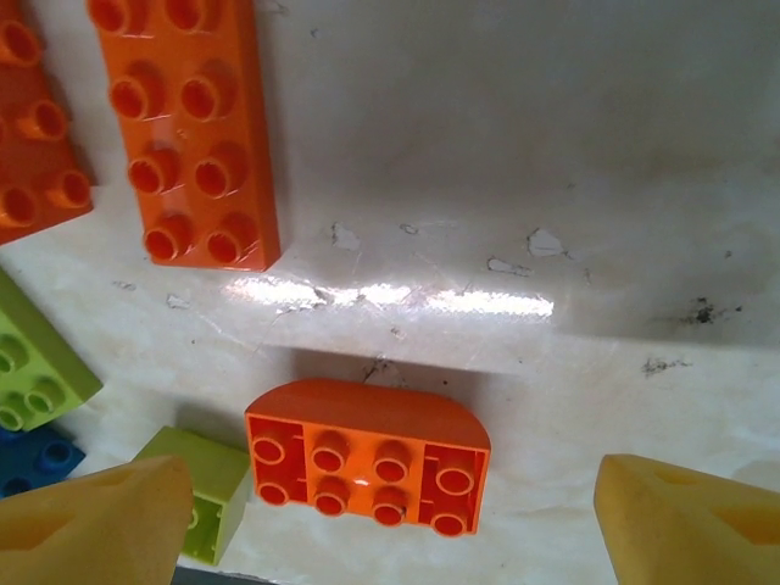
If I put my fingers on the right side of the long orange brick at pixel (189, 128), from the camera's view, are they between the long orange brick at pixel (189, 128) and the rounded orange brick at pixel (366, 457)?
yes

If a flashlight at the long orange brick at pixel (189, 128) were aimed straight at the rounded orange brick at pixel (366, 457), which way across the photo would its beam point, left or right?
right

If the lime brick at pixel (201, 494) were removed, would the number of items to the right of the gripper, from the camera's view, go down?
no

